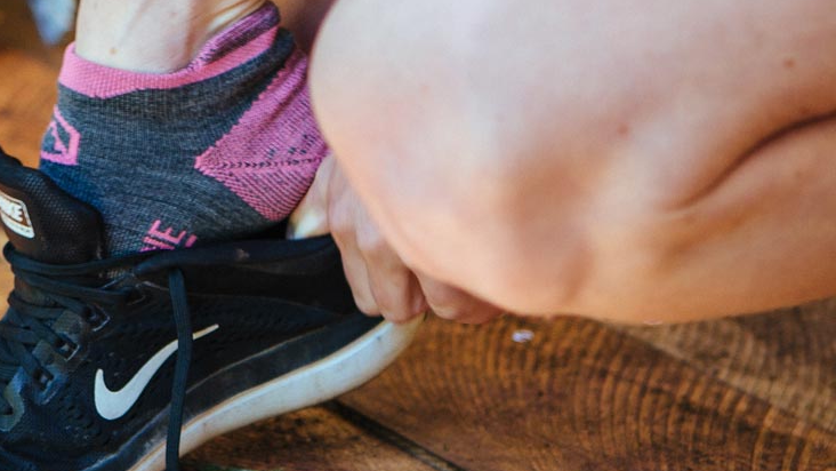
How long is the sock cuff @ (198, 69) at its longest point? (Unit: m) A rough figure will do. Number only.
0.09
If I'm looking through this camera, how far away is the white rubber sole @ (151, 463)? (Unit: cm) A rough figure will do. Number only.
88
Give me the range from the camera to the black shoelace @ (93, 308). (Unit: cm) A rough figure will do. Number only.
86
